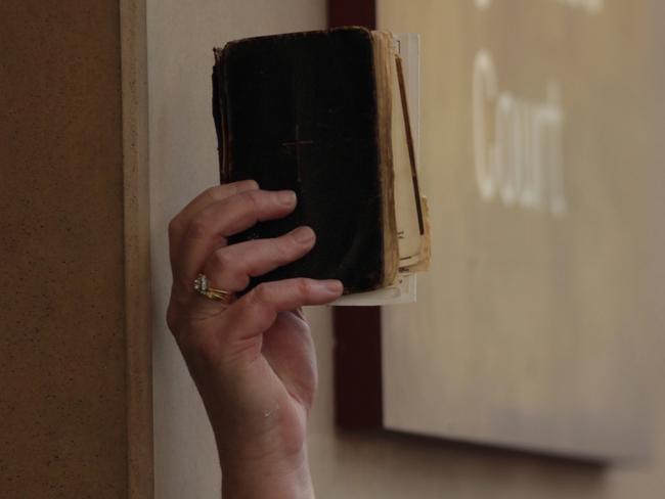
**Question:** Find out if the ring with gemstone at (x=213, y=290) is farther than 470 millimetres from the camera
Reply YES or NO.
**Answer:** YES

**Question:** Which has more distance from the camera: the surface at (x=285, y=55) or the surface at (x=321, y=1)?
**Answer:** the surface at (x=321, y=1)

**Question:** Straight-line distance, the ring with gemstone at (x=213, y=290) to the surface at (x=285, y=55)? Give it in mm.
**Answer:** 119 millimetres

